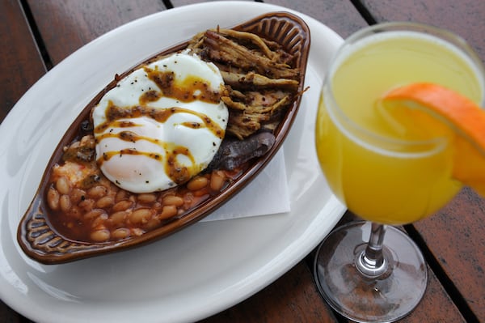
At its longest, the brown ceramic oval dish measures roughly 21.9 cm.
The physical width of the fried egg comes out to 10.4 cm.
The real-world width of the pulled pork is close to 7.8 cm.
